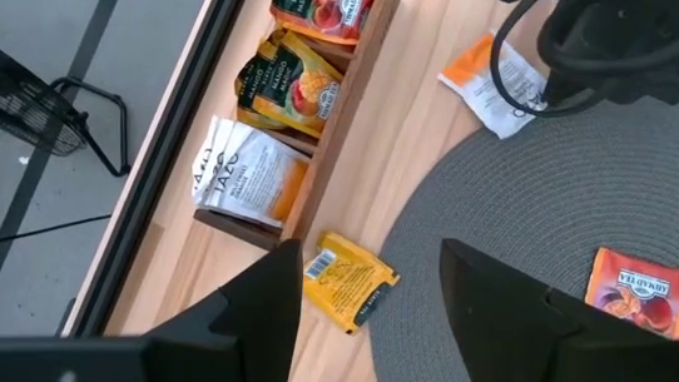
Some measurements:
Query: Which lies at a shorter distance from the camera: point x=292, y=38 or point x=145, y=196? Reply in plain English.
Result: In the depth comparison of point x=292, y=38 and point x=145, y=196, the closer one is point x=292, y=38.
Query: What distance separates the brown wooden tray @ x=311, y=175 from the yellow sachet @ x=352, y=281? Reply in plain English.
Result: The segment joining the brown wooden tray @ x=311, y=175 and the yellow sachet @ x=352, y=281 has a length of 9.4 centimetres.
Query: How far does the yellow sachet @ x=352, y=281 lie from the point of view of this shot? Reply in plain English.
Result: From where the picture was taken, the yellow sachet @ x=352, y=281 is about 32.9 centimetres away.
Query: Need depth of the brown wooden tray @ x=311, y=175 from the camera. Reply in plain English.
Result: Along the camera's viewing axis, the brown wooden tray @ x=311, y=175 is 30.1 centimetres out.
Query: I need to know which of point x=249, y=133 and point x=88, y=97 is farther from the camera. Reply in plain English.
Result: For point x=249, y=133 versus point x=88, y=97, the deeper object is point x=88, y=97.
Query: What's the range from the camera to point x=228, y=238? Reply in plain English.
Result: By my estimate, point x=228, y=238 is 36.0 centimetres from the camera.
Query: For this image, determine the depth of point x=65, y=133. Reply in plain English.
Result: Point x=65, y=133 is at a depth of 114.4 centimetres.
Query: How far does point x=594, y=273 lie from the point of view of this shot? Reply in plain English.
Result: Measured from the camera, point x=594, y=273 is 30.3 centimetres away.
